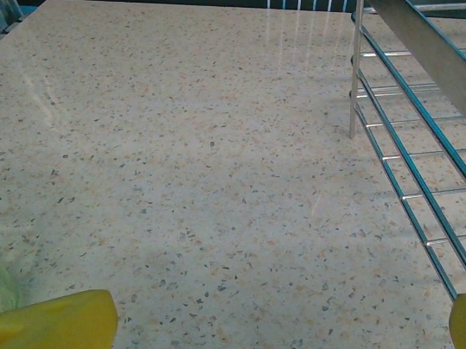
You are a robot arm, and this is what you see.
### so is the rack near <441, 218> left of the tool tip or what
No.

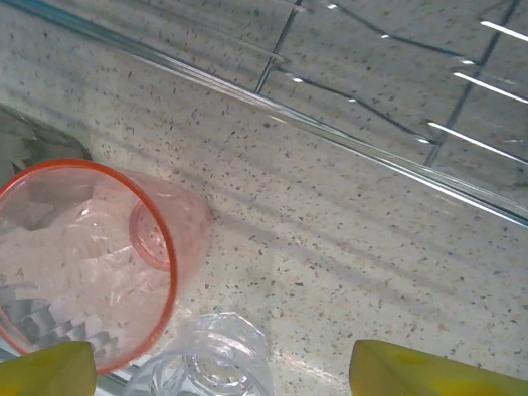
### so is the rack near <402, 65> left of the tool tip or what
No.

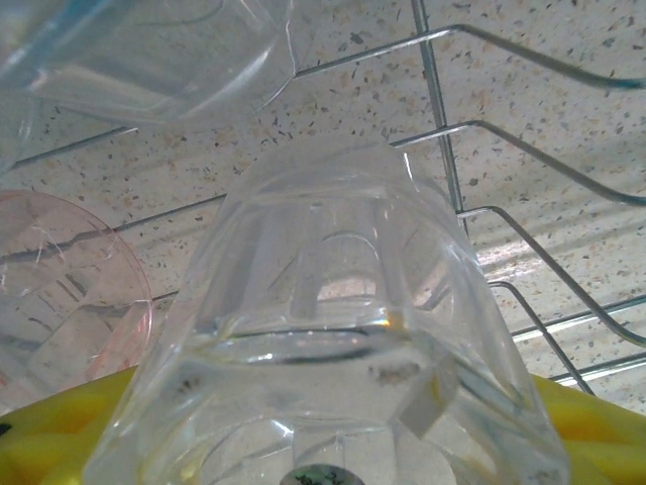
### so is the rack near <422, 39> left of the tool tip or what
No.

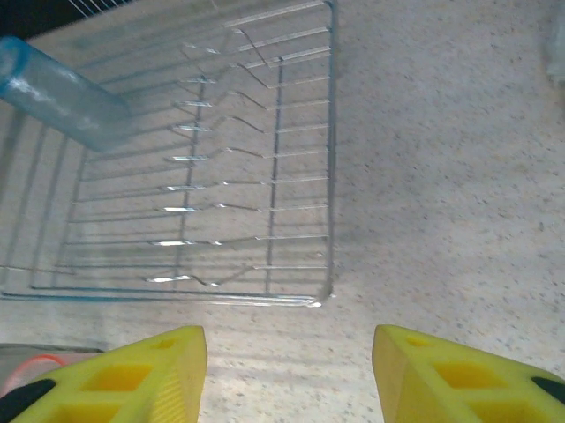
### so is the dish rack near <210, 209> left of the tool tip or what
Yes.

